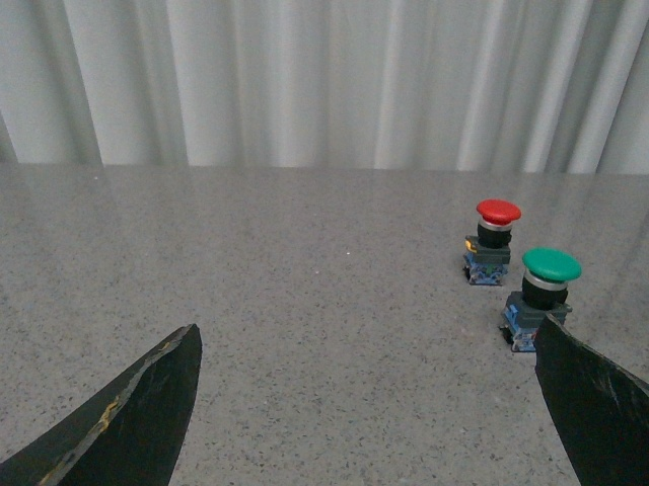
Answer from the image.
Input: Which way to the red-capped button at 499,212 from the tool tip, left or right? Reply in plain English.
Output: Right, no doubt.
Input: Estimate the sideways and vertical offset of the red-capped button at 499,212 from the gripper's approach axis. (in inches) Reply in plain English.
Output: You'd move 5.8 inches to the right and 3.2 inches down.
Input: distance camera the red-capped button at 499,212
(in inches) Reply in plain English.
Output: Maybe 14.0 inches.
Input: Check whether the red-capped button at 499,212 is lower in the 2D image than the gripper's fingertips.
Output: No.
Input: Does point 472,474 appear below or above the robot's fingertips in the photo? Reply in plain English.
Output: In the photo, point 472,474 is below the robot's fingertips.
